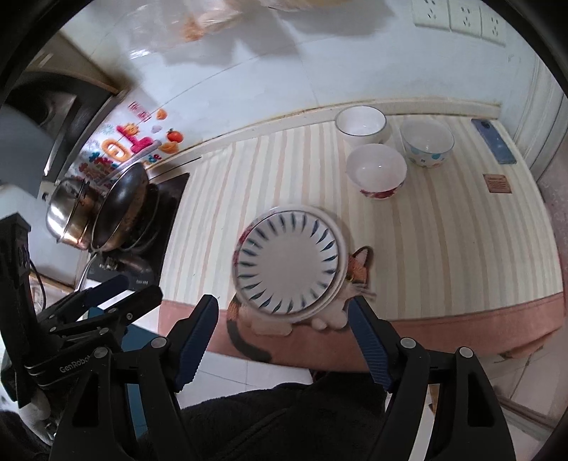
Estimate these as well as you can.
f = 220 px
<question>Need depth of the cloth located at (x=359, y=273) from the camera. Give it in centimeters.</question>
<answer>approximately 34.8 centimeters</answer>
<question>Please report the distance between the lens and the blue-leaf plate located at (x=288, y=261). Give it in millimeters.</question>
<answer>approximately 383 millimeters</answer>
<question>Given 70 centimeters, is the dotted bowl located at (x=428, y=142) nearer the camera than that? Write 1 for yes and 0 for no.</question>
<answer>1</answer>
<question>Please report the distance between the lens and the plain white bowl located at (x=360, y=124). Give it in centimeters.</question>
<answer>approximately 44.4 centimeters</answer>
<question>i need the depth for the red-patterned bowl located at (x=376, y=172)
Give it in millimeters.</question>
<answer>approximately 402 millimeters</answer>
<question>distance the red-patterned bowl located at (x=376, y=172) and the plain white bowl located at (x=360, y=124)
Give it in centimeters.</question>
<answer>approximately 14.2 centimeters</answer>
